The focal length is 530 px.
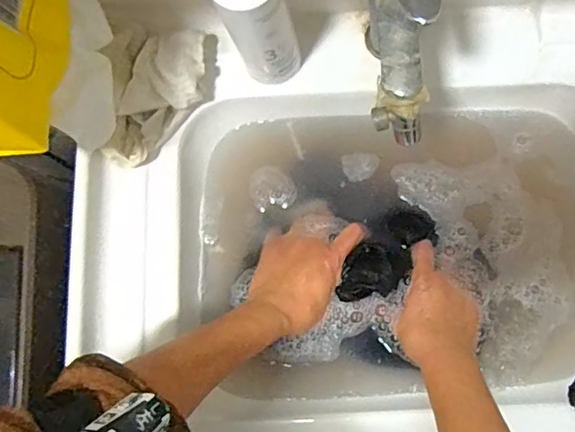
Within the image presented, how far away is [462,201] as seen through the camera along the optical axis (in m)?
0.527

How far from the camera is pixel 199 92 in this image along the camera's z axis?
0.546 m

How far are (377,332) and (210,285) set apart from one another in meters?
0.177

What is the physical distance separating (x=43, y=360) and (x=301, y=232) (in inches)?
9.88

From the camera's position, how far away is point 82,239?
0.519 m

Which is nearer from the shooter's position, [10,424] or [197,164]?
[10,424]

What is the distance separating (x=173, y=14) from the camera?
543 mm

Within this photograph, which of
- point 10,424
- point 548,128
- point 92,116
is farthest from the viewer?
point 548,128

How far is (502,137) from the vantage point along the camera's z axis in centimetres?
53.5

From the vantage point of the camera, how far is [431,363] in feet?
1.456

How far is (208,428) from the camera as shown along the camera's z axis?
478mm

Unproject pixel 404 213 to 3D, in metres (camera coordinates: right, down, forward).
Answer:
(0.122, -0.003, 0.537)

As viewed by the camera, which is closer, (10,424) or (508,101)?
(10,424)

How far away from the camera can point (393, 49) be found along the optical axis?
1.319ft

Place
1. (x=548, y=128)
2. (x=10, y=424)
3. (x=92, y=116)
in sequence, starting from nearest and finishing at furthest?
(x=10, y=424) → (x=92, y=116) → (x=548, y=128)

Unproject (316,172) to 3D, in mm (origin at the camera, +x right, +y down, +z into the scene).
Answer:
(33, -45, 564)

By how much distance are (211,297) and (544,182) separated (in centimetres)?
36.3

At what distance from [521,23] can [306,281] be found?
335 mm

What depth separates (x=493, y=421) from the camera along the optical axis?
1.260 feet

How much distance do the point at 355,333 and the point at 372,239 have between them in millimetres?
96

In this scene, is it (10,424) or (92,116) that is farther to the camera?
(92,116)

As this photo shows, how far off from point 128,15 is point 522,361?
1.618 feet

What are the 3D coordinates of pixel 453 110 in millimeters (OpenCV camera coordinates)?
(174, -111, 539)
